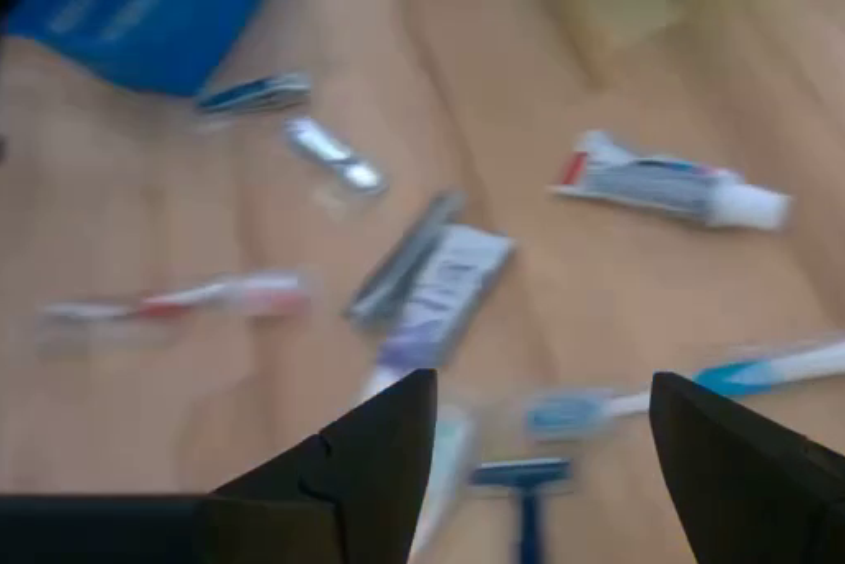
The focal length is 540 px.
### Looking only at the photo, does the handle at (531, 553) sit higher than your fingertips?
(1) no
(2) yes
1

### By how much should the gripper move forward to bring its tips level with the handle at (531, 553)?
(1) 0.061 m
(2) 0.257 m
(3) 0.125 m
1

